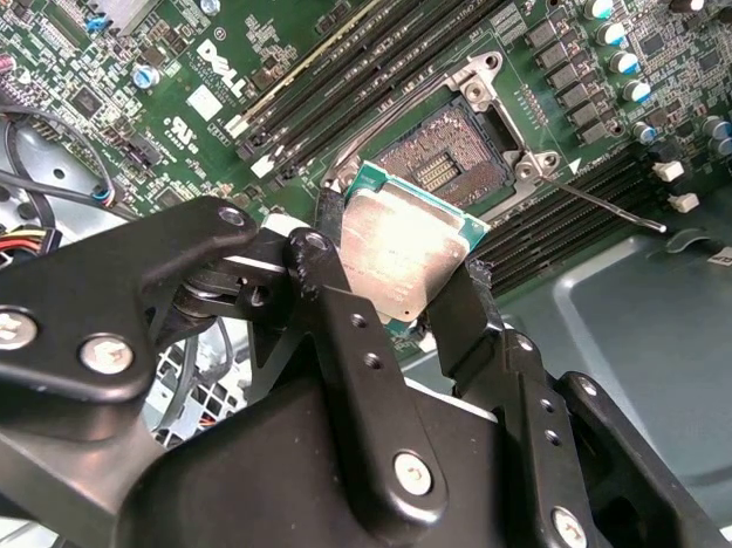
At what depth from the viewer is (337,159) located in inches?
8.97

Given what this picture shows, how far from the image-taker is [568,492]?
0.249 ft

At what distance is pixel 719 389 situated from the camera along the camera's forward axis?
0.169 m

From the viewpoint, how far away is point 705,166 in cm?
22.4

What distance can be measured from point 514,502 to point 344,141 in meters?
0.183

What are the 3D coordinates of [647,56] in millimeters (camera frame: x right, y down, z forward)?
(122, -95, 199)

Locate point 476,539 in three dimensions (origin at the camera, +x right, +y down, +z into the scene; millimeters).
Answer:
(16, 39, 67)

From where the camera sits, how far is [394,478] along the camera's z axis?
0.202 ft

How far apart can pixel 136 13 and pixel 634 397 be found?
0.258m

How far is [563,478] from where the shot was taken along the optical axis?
78 millimetres

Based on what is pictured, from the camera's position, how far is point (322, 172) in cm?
23.4

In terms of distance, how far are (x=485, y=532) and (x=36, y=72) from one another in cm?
26.0

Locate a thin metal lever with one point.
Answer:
[603,207]

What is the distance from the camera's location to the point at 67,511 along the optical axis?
0.057m

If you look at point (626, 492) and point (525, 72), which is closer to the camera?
point (626, 492)

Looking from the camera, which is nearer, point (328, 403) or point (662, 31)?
point (328, 403)

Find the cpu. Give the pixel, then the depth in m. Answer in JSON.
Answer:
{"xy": [405, 241], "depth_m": 0.147}

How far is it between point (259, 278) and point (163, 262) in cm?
3.0

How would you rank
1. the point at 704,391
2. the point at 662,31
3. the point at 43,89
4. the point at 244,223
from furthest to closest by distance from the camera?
1. the point at 43,89
2. the point at 662,31
3. the point at 704,391
4. the point at 244,223
